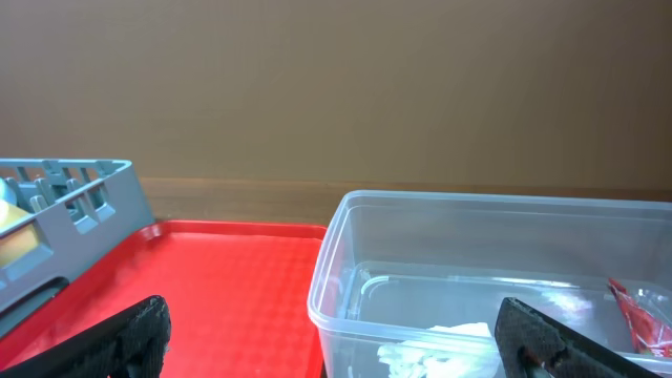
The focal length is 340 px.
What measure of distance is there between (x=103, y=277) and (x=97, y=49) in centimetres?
44.2

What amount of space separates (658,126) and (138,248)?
771mm

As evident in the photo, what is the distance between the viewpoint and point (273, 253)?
1.406 feet

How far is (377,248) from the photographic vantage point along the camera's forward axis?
0.368m

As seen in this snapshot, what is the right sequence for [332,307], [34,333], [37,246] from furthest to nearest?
[37,246], [34,333], [332,307]

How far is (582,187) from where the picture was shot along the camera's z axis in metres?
0.557

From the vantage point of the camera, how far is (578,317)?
1.008 feet

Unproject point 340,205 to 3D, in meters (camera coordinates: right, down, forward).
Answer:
(0.007, 0.017, 0.325)

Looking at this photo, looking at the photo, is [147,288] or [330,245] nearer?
[330,245]

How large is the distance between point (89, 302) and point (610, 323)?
51.4 cm

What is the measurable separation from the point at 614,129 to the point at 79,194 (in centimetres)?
74.9

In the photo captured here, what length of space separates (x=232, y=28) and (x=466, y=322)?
0.538m

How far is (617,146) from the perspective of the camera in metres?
0.527

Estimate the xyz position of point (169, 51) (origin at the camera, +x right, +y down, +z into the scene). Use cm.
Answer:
(-28.5, -23.7, 59.0)

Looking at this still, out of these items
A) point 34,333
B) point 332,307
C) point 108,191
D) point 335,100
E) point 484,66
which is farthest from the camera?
point 335,100

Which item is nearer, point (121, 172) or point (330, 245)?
point (330, 245)

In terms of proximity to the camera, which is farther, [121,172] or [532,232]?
[121,172]

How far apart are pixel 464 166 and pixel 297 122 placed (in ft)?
0.984

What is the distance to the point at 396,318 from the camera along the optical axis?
322 millimetres

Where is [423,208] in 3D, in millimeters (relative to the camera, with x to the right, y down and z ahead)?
(90, 21, 340)

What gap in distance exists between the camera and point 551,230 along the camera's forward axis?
0.324 m

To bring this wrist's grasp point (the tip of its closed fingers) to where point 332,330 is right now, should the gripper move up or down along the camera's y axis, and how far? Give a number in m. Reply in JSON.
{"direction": "down", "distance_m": 0.055}

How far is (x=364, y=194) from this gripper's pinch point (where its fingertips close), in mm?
252

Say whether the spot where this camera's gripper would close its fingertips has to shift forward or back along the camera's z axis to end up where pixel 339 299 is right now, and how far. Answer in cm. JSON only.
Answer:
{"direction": "forward", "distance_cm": 19.4}

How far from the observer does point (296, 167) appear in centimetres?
64.2

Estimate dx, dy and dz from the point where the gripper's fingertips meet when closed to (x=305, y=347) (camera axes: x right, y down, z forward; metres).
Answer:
(-0.024, 0.106, 0.204)

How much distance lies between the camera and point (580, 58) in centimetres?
48.7
